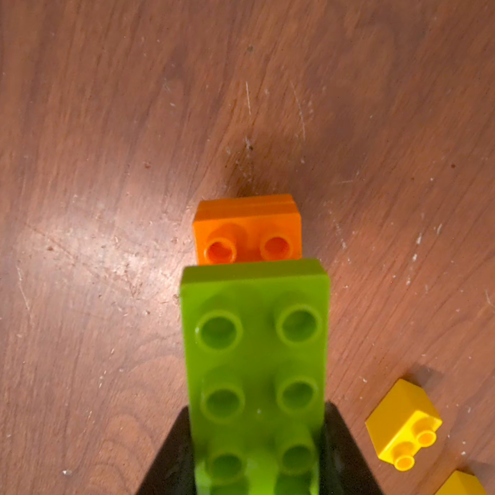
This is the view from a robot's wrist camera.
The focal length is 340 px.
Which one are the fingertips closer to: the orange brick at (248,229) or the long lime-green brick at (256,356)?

The long lime-green brick

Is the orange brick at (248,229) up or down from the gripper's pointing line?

Up

